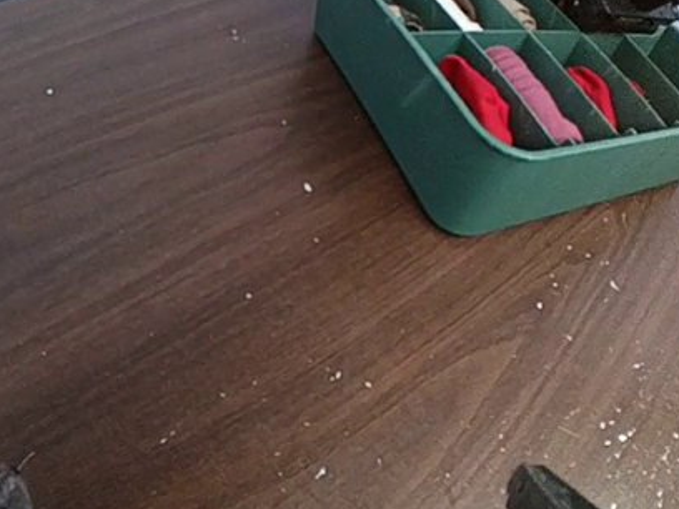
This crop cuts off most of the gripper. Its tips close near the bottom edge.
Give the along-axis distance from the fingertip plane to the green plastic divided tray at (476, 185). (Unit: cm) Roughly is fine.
Roughly 19 cm ahead of the tips.
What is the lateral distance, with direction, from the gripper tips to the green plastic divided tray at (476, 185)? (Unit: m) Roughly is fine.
Around 0.10 m to the right.
